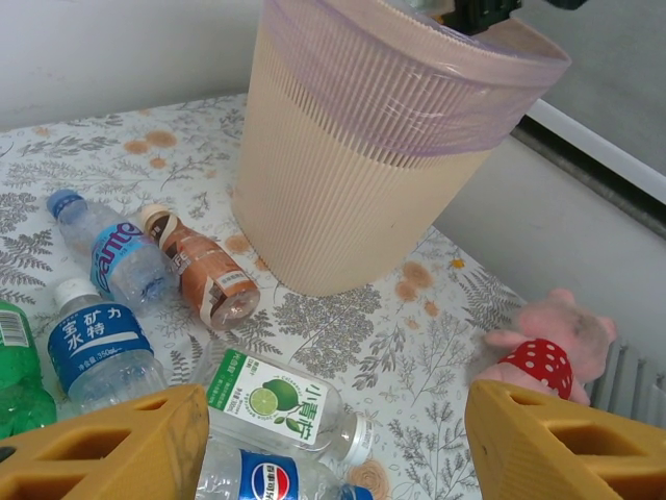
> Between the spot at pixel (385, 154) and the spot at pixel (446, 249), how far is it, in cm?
Best guess: 34.1 cm.
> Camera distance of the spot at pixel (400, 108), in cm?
I'd estimate 29.3 cm.
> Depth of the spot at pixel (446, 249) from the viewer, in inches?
Somewhere near 24.7 in.
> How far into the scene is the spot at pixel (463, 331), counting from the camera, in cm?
It's roughly 51.8 cm from the lens.
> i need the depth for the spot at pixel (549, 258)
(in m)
About 0.695 m.
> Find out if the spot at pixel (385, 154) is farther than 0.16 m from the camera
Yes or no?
Yes
